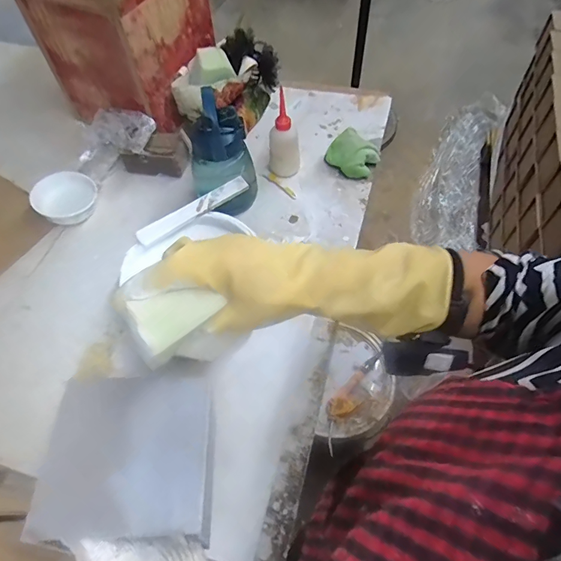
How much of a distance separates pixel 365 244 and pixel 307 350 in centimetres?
92.3

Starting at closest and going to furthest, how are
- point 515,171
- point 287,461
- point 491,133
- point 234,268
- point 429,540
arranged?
1. point 429,540
2. point 234,268
3. point 287,461
4. point 515,171
5. point 491,133

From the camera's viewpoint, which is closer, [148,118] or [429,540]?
[429,540]

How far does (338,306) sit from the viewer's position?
12.76 inches

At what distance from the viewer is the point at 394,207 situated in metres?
1.581

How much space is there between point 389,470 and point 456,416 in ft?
0.178

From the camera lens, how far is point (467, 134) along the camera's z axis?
1715mm

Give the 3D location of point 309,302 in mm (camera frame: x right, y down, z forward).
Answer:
(23, 18, 321)

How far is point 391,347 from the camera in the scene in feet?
1.207

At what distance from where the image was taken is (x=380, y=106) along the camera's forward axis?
932mm

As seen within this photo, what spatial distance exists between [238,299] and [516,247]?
1.067 m

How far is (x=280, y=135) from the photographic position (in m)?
0.768

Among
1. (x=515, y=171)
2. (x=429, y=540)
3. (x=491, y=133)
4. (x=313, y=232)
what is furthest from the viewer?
(x=491, y=133)

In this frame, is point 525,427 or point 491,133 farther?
point 491,133

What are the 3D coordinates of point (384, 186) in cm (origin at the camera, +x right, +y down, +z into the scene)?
(41.4, -37.4, 161.5)

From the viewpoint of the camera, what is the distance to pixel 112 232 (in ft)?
2.539

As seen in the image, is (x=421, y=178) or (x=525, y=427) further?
(x=421, y=178)

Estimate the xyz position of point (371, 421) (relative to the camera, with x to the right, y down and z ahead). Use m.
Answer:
(0.216, 0.334, 0.964)

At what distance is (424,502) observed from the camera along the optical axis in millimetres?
213

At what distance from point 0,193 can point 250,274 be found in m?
0.800

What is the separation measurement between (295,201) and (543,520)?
2.210 ft

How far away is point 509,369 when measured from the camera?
10.75 inches

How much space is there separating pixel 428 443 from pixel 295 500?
1.166 ft
